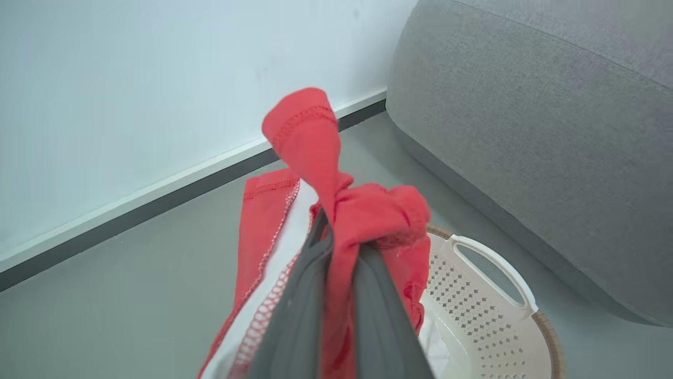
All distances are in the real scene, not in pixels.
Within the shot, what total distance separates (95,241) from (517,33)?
2.374ft

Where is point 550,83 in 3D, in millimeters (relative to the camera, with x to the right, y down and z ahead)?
(240, -132, 275)

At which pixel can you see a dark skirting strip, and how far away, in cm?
(160, 205), 47.7 cm

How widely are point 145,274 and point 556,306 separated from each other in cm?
68.7

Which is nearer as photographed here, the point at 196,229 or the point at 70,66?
the point at 70,66

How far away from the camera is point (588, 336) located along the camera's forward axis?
0.373m

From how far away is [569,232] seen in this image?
31.9cm

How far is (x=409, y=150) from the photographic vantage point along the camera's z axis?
51.4 cm

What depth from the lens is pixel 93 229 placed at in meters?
0.427

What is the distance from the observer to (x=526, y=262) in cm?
44.5

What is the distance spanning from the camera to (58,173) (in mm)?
348

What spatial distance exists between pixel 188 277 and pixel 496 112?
527mm

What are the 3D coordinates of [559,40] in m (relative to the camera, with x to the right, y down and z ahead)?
(0.245, -0.177, 0.265)

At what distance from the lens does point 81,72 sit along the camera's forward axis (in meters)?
0.296

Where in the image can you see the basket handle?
(495, 266)

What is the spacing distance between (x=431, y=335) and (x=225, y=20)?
0.542 meters

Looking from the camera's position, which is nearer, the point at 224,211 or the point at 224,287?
the point at 224,287

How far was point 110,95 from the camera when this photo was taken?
1.079 feet

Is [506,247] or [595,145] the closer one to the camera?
[595,145]
